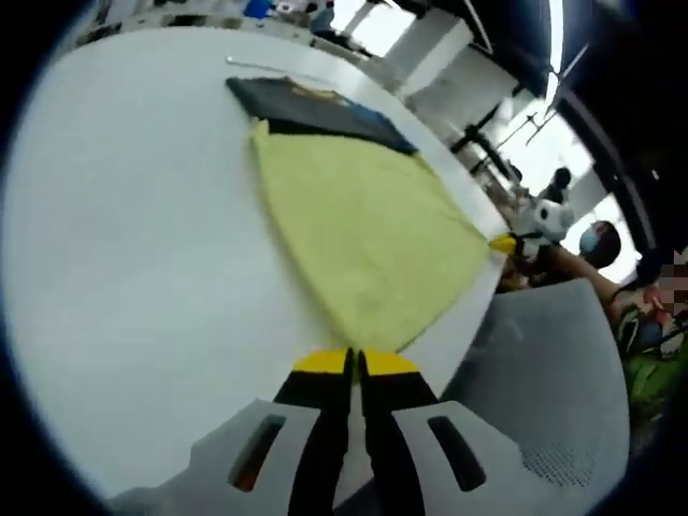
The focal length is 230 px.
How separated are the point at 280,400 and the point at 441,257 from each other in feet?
0.778

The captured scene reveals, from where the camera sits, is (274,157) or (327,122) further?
(327,122)

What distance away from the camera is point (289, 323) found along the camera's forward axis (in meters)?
0.125

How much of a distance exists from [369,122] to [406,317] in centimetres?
35.3

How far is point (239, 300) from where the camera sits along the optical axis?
114 mm

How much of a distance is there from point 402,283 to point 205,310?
0.153m

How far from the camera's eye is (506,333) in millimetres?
229

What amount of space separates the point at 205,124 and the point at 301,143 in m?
0.109

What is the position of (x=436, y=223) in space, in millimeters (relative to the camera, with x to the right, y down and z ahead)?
(115, -40, 298)

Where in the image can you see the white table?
[129,269]

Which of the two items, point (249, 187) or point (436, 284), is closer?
point (249, 187)

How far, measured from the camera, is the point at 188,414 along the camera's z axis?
66 mm

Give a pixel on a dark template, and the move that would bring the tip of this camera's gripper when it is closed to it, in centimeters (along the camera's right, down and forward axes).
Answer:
(312, 106), offset (-5.9, -26.8, 16.4)

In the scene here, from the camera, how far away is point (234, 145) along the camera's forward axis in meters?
0.172

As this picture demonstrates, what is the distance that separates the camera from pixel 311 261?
0.154 metres

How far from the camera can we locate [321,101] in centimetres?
32.2

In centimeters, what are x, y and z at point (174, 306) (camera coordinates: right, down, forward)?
(-9.3, 2.8, 9.0)

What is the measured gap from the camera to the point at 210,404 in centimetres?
7.6

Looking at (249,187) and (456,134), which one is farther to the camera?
(456,134)
